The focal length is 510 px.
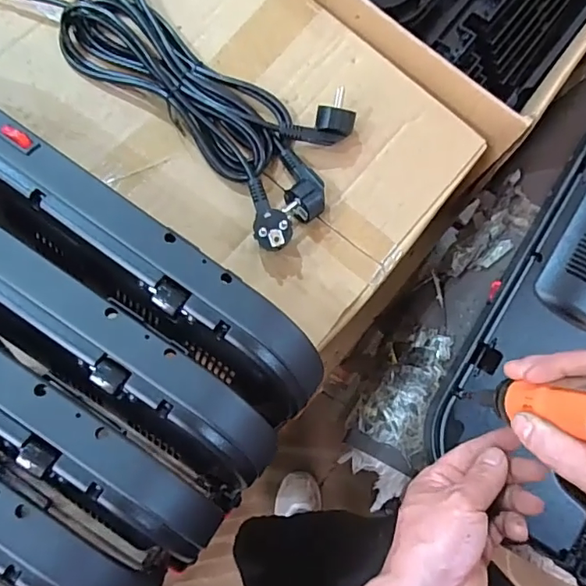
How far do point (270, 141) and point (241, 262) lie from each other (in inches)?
4.80

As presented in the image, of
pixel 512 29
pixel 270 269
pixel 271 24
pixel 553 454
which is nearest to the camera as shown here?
pixel 553 454

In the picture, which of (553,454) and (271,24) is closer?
(553,454)

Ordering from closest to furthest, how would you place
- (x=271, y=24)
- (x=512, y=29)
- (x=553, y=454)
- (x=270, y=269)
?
1. (x=553, y=454)
2. (x=270, y=269)
3. (x=271, y=24)
4. (x=512, y=29)

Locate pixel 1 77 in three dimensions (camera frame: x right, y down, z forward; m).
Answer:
(-0.277, -0.205, 0.496)

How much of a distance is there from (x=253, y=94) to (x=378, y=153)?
135 mm

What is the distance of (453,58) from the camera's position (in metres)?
0.602

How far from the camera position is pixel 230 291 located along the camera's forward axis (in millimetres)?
366

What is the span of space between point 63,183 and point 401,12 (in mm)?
439

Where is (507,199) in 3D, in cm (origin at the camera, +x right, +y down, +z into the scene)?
(24.3, -10.5, 57.9)

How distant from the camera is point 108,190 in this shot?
1.236 ft

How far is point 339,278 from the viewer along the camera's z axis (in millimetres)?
480

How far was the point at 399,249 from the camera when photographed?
0.489 m

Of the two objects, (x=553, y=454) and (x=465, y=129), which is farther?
(x=465, y=129)

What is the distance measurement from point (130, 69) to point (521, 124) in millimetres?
386

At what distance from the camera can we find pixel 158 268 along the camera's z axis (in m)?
0.362

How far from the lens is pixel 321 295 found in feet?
1.538

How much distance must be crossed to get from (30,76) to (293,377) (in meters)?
0.390

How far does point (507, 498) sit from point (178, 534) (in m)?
0.265

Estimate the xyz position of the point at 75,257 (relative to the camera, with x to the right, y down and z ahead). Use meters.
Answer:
(-0.161, -0.026, 0.380)

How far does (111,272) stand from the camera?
37.1 cm

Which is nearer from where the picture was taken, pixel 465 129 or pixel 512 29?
pixel 465 129

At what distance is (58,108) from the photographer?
19.45 inches
